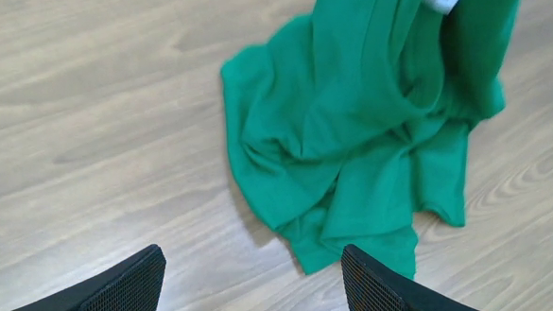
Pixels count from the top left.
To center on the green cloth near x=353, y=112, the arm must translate right.
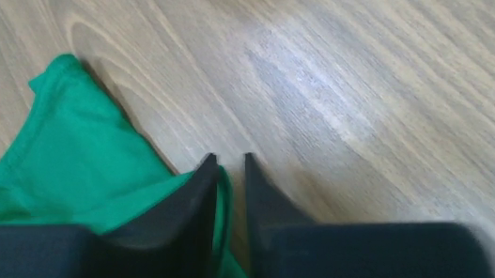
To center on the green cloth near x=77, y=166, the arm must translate left.
